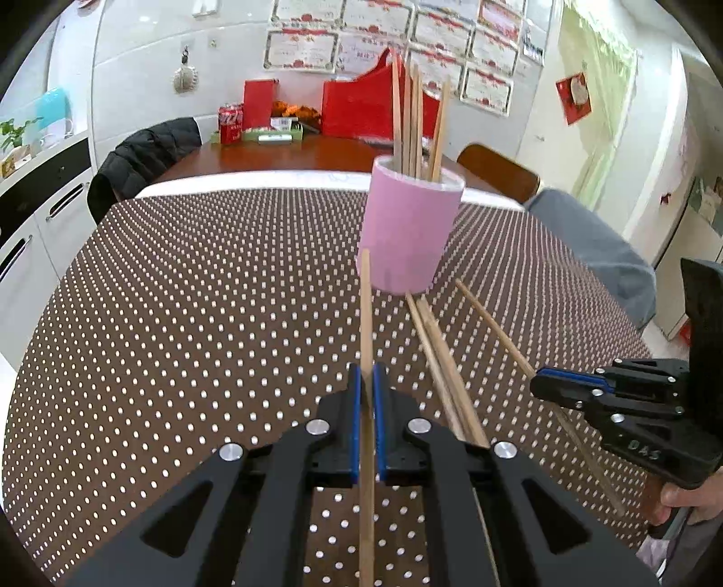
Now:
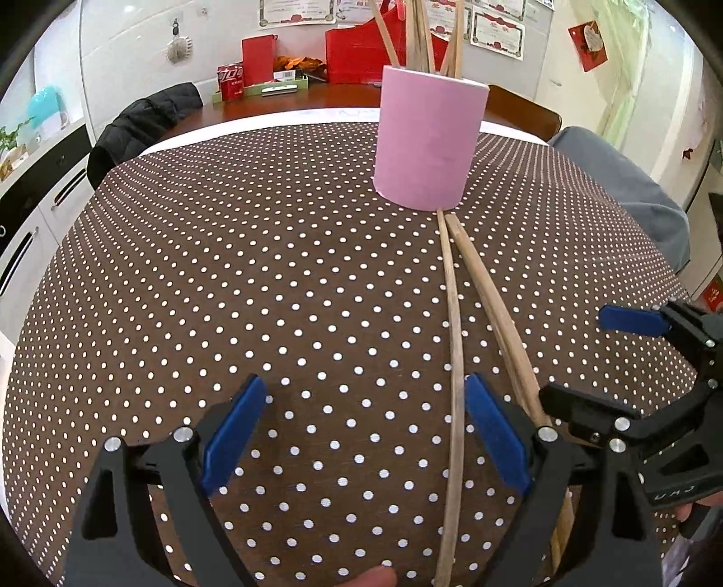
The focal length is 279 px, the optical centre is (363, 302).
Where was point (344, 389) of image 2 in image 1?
hidden
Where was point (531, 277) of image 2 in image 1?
[487, 355]
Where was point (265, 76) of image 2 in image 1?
[262, 121]
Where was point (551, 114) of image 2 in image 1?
[530, 175]
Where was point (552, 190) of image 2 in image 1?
[520, 261]
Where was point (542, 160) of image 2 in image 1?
[514, 229]
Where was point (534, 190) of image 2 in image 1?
[502, 264]
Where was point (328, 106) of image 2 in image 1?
[320, 165]
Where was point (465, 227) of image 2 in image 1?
[433, 309]
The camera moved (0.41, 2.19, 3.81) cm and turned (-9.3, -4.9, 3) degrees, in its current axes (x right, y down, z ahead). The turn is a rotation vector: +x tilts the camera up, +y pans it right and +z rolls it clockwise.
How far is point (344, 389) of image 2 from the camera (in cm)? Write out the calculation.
Match in image 1: hidden, so can't triangulate
Depth: about 12.2 cm
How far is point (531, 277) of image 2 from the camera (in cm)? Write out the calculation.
Match in image 1: (487, 355)
Lens distortion: too large to triangulate
Depth: about 17.6 cm
